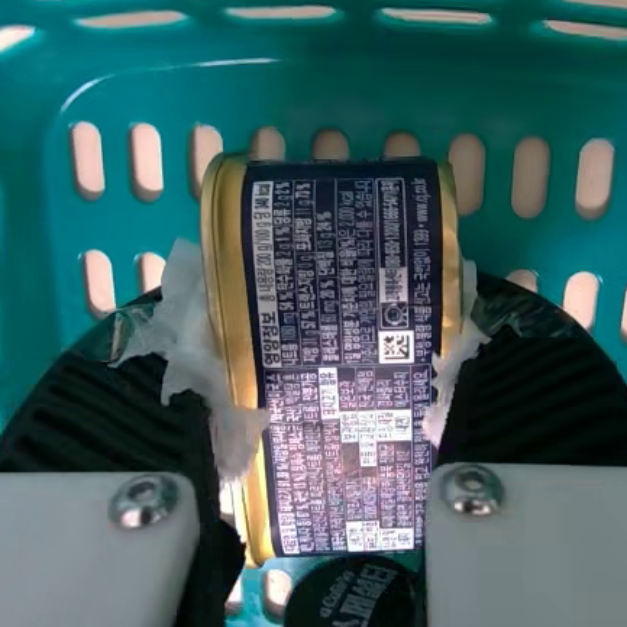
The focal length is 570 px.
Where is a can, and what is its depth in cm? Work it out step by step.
Pixel: (341, 364)
Opposite edges: (324, 162), (353, 551)
Apparent span = √((353 − 324)² + (551 − 162)²) = 390 px
Real span ≈ 8.2 cm
Distance = focal length × real span ÷ apparent span = 570 × 8.2 ÷ 390 = 12.0 cm
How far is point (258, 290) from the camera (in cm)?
10.5
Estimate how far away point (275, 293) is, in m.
0.11
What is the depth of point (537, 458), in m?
0.08
